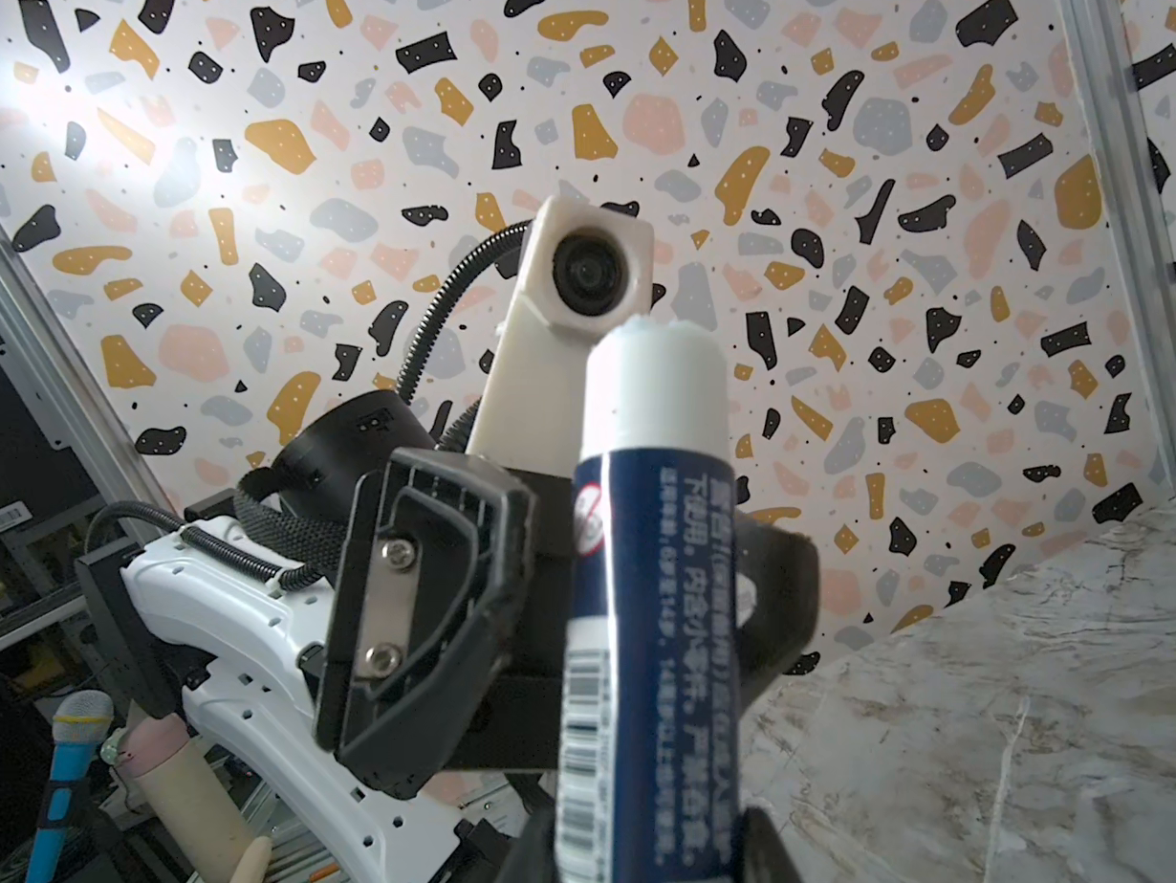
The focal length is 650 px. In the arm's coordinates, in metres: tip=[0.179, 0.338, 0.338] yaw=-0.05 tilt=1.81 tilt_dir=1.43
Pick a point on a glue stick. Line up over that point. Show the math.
Glue stick: pixel (643, 664)
Spot straight below the gripper: below the image
Offset right in the image ≈ 0.014 m
Offset up in the image ≈ -0.015 m (measured in the arm's xy plane; from this camera angle, the point appears above the landing spot)
Image right, in the arm's axes = (cos(yaw), sin(yaw)) = (cos(-0.05), sin(-0.05)) = (0.999, -0.050)
Image up, in the arm's axes = (-sin(yaw), cos(yaw)) = (0.050, 0.999)
Move = offset right * image right + offset up * image up = 0.014 * (0.999, -0.050) + (-0.015) * (0.050, 0.999) = (0.013, -0.016) m
Goal = tip + move = (0.179, 0.338) + (0.013, -0.016) = (0.192, 0.322) m
Distance to move = sqrt(0.013^2 + (-0.016)^2) = 0.021 m
Already lined up (within 0.02 m)? 0.021 >= 0.02, so no
